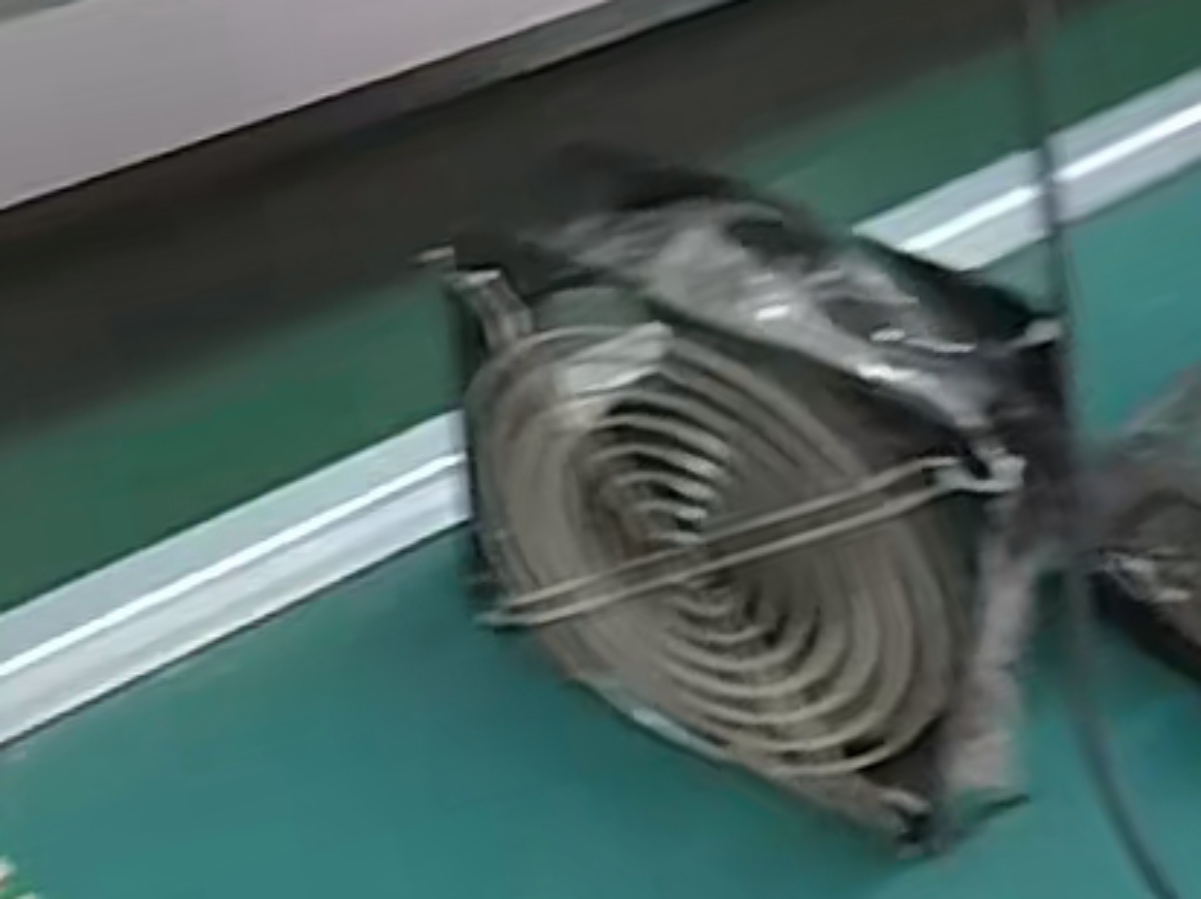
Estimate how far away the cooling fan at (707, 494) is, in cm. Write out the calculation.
Edges: (733, 176), (737, 772)
Physical span ≈ 15.5 cm
Apparent span = √((737 - 733)² + (772 - 176)²) = 596 px
Focal length ≈ 1710 px
Distance = focal length × physical span / apparent span = 1710 × 15.5 / 596 = 44.5 cm
